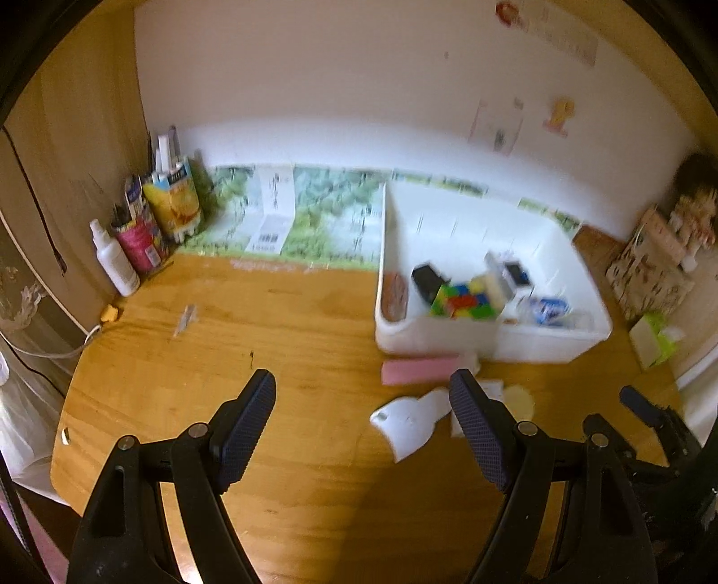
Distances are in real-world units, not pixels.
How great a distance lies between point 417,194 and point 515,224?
7.10 inches

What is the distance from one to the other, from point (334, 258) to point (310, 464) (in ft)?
0.892

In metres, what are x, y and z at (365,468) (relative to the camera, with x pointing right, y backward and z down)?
(0.006, -0.226, 0.158)

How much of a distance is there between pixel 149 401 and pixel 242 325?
0.154 metres

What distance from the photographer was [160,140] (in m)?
0.264

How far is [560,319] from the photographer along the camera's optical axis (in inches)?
12.13

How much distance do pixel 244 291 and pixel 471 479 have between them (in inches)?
13.73

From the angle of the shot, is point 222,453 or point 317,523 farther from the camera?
point 317,523

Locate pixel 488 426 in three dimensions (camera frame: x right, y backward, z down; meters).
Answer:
(0.041, -0.075, 0.040)

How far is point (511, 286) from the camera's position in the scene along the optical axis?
1.151 ft

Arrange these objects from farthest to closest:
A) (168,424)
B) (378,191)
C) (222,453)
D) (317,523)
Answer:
1. (378,191)
2. (168,424)
3. (317,523)
4. (222,453)

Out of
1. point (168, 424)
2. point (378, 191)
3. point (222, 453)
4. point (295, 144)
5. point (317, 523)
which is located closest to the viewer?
point (222, 453)

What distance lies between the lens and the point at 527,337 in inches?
9.65

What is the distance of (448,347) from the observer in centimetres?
27.1

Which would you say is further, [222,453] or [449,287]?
[449,287]

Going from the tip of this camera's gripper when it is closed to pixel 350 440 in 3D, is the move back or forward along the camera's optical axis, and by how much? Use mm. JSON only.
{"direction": "forward", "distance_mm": 112}

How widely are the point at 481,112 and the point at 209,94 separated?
38.1 centimetres

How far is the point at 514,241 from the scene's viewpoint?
0.426 meters

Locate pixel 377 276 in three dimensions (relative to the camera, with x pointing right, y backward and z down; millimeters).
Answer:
(24, -375, -34)

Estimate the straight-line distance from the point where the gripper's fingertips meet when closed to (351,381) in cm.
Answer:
15.9

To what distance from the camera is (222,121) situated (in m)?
0.307

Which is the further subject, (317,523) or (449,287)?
(449,287)

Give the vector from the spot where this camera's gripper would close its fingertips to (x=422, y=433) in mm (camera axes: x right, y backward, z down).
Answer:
(59, -103, 89)

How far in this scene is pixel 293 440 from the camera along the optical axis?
23.7 centimetres

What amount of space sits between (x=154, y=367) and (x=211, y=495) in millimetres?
305

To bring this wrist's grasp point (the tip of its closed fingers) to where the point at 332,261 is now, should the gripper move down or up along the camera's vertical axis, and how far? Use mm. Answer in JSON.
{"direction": "up", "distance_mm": 91}

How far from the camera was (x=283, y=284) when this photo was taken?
354mm
